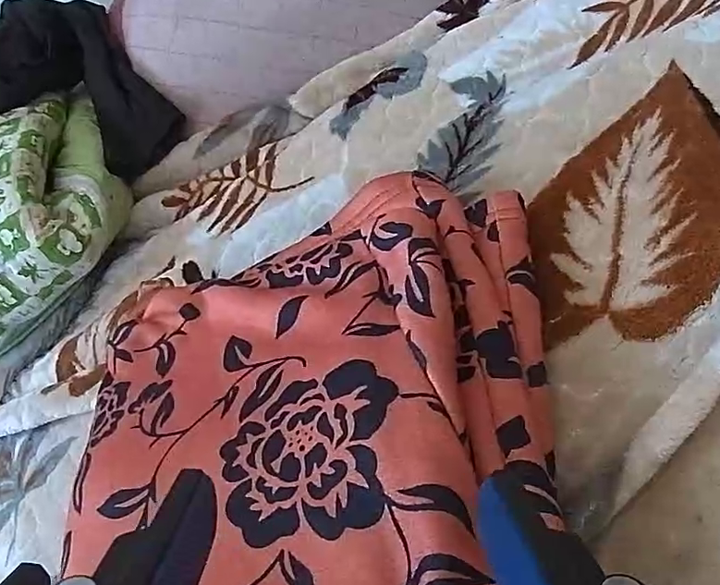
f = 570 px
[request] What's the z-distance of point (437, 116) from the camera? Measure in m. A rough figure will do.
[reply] Approximately 0.36 meters.
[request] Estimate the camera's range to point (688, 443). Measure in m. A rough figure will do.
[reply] Approximately 0.16 meters.
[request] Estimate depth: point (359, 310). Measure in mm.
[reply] Approximately 226 millimeters.
